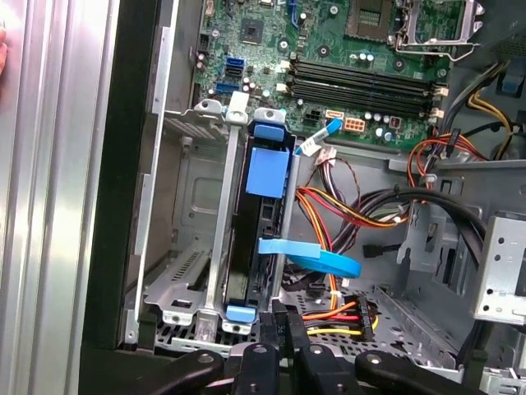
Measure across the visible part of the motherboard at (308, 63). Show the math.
Real span: about 24.4 cm
Edge pixels: (197, 49), (445, 81)
Span in the image = sqrt((445 - 197)^2 + (81 - 49)^2) = 250 px
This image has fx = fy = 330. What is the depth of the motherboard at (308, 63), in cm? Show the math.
Depth = focal length * real span / span in the image = 330 * 24.4 / 250 = 32.2 cm
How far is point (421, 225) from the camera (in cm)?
28.9
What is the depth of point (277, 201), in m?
0.19
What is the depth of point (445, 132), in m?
0.31
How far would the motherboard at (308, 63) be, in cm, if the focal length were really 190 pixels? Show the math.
Depth = focal length * real span / span in the image = 190 * 24.4 / 250 = 18.5 cm
